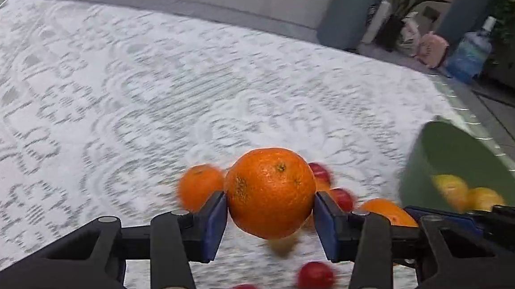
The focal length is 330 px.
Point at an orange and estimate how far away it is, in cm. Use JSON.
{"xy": [270, 187], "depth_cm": 14.0}
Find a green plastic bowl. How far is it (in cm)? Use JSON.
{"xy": [444, 149], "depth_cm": 40.7}
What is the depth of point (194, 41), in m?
0.493
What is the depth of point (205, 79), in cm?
42.8
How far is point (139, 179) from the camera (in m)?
0.276
